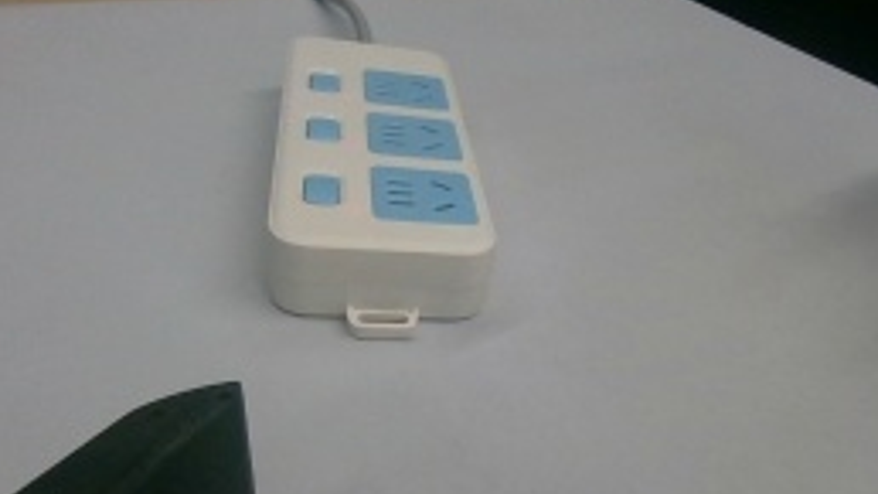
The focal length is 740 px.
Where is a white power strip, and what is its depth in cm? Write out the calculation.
Position in the image: (382, 229)
Opposite edges: (272, 179), (486, 202)
Size in the image = sqrt((486 - 272)^2 + (202 - 179)^2) = 215 px
Real size: about 7.1 cm
Distance from the camera = focal length * real size / size in the image = 740 * 7.1 / 215 = 24.4 cm
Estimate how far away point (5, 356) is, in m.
0.201
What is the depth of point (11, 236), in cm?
23.7
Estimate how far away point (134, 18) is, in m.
0.374
